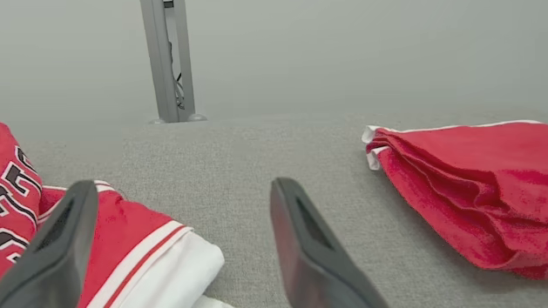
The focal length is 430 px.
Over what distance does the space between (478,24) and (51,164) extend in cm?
67.3

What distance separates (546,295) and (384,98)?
56.4 centimetres

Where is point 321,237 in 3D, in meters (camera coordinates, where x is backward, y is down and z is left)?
(-0.090, 0.017, -0.009)

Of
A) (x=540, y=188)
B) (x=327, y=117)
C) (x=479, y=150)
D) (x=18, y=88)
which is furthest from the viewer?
(x=18, y=88)

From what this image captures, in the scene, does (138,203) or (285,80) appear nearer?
(138,203)

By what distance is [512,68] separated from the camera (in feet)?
2.587

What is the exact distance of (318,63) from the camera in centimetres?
74.3

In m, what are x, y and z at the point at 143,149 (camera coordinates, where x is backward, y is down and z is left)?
(-0.387, -0.005, 0.122)

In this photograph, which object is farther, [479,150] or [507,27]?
[507,27]

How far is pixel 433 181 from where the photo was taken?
0.928ft

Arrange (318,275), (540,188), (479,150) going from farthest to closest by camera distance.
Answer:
1. (479,150)
2. (540,188)
3. (318,275)

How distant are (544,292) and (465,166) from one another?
0.245 ft

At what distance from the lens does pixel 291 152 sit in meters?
0.380

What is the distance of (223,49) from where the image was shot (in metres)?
0.710

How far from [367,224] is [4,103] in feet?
2.208

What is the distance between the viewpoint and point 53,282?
0.071m

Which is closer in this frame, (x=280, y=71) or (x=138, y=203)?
(x=138, y=203)

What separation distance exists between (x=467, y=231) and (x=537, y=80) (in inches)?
25.85

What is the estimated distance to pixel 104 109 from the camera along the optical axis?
718mm

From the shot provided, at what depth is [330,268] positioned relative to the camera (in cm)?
8.1

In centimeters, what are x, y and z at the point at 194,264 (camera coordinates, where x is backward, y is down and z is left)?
(-22.1, 5.8, 4.2)

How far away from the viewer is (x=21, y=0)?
0.607 metres

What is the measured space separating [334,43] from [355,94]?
0.100 m
